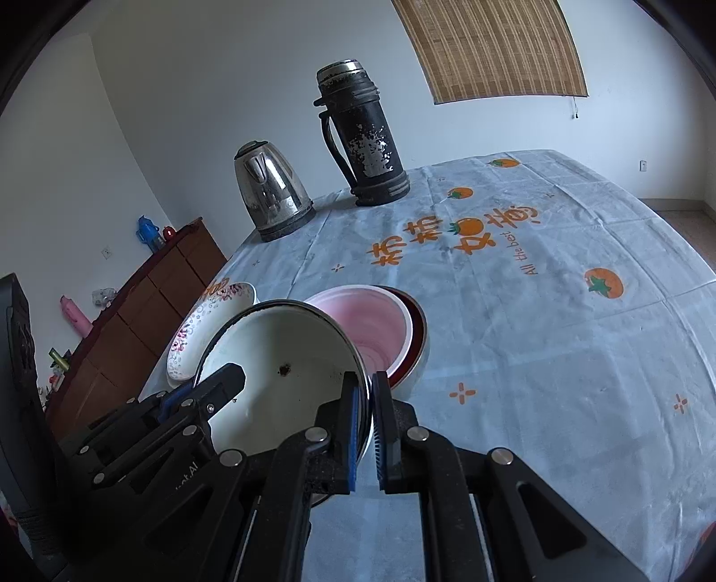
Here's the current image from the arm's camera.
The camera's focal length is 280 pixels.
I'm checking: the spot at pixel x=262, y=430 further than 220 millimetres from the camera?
No
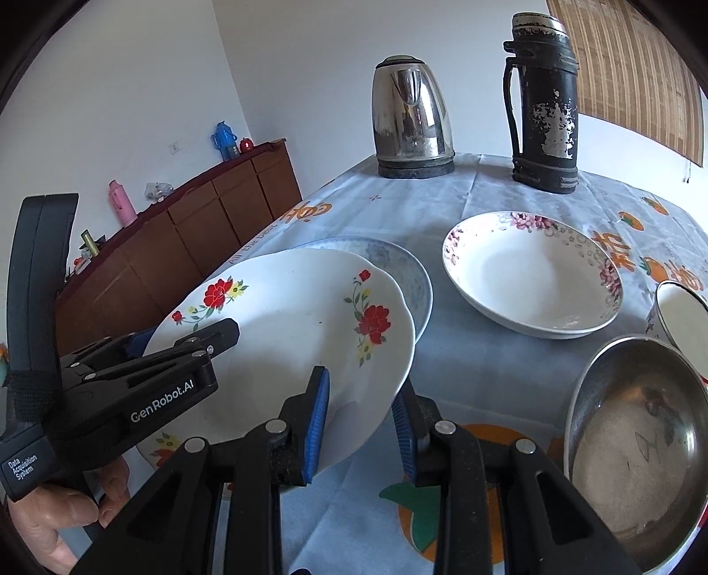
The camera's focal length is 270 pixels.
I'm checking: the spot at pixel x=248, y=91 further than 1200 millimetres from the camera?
Yes
